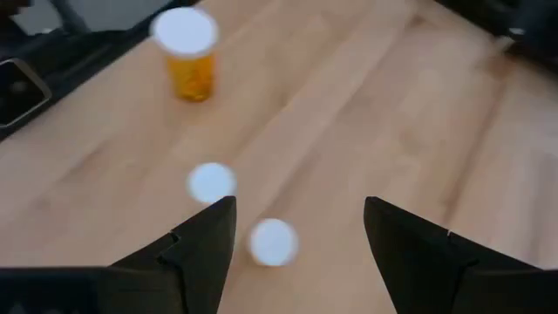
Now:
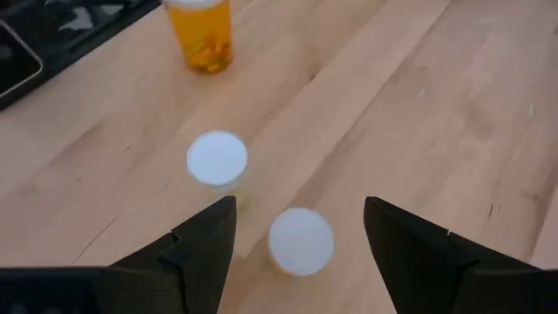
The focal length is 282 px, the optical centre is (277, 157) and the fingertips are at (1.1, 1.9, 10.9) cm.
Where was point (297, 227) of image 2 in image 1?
[270, 234]
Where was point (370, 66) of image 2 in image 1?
[329, 96]
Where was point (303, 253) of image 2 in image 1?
[275, 254]
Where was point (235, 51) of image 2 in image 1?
[219, 80]
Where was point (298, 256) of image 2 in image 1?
[271, 257]
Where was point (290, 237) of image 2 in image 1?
[265, 242]
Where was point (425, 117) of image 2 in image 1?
[370, 139]
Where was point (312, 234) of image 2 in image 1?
[281, 239]
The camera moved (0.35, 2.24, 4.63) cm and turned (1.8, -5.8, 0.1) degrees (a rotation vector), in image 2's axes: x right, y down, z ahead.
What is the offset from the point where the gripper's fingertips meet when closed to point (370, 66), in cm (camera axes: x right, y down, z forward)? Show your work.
Same point in image 1: (329, 96)
Lens distortion: small
With the camera's turn undone = (329, 96) rotated by (-1.8, 5.8, -0.1) degrees = (359, 104)
Disparity in y = 104 - 66 = 38 px
Pixels from centre = 104 - 157 = -53 px
Depth = (focal length * move down - pixels from centre * move ahead) / disparity = (282 * 2.24 - (-53) * 4.63) / 38 = (631.68 - (-245.39)) / 38 = 877.07 / 38 = 23.1 cm
Right of the camera = (x - centre x) * depth / focal length = (370 - 277) * 23.1 / 282 = 7.6 cm
Down from the camera = (y - centre y) * depth / focal length = (66 - 157) * 23.1 / 282 = -7.5 cm
Offset = (right, down, depth) - fingertips = (7.6, -7.5, 23.1) - (1.1, 1.9, 10.9) = (6.5, -9.4, 12.2) cm
Between the fingers? no
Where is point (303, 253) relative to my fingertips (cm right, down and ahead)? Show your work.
Same point in image 1: (275, 254)
Lens distortion: small, but the parallax is too slight for a reliable depth
Depth by eye ≈ 10.9 cm
Right of the camera = (x - centre x) * depth / focal length = (303 - 277) * 10.9 / 282 = 1.0 cm
Down from the camera = (y - centre y) * depth / focal length = (253 - 157) * 10.9 / 282 = 3.7 cm
Offset = (right, down, depth) - fingertips = (1.0, 3.7, 10.9) - (1.1, 1.9, 10.9) = (-0.1, 1.8, 0.0) cm
Between the fingers? maybe
